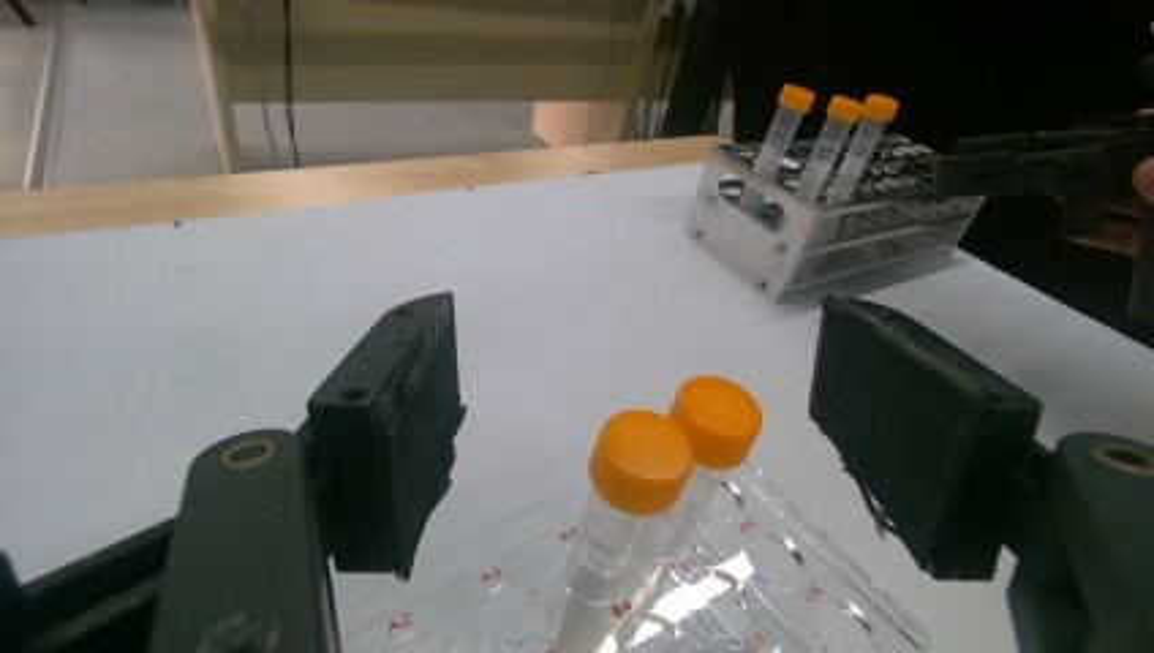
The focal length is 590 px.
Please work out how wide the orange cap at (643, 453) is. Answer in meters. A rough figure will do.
Roughly 0.02m.
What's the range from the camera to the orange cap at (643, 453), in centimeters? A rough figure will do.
About 12cm.
